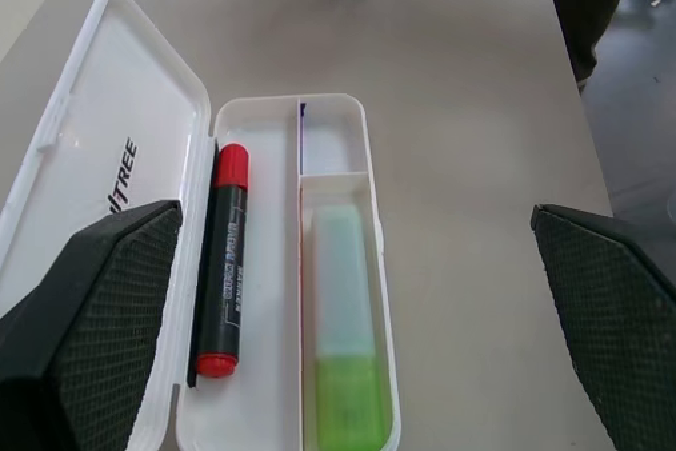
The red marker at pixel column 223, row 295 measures 0.6 in across.
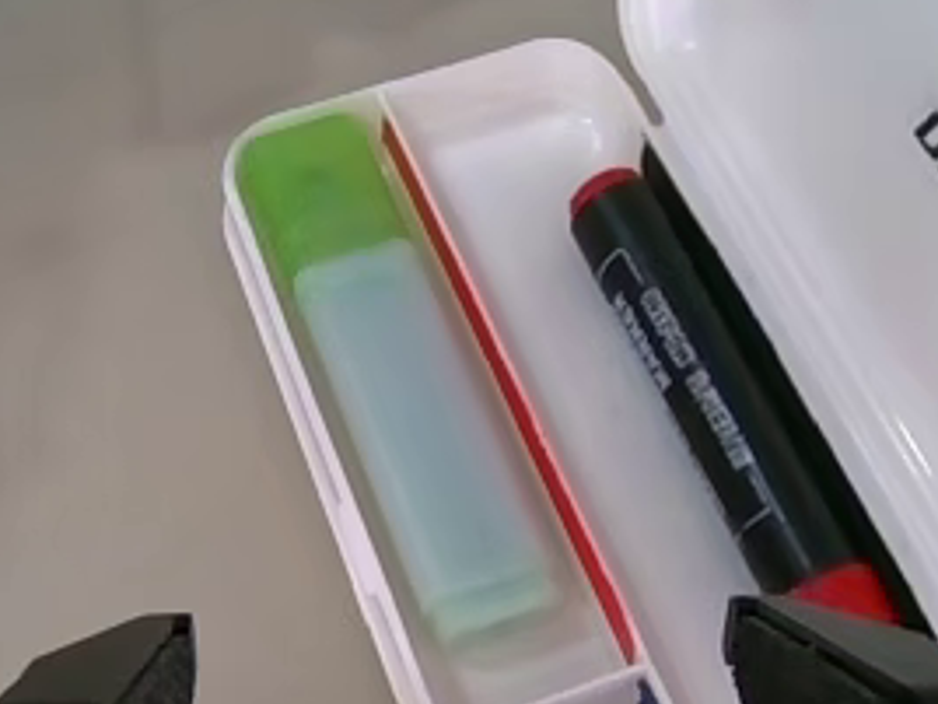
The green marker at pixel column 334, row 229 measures 1.1 in across.
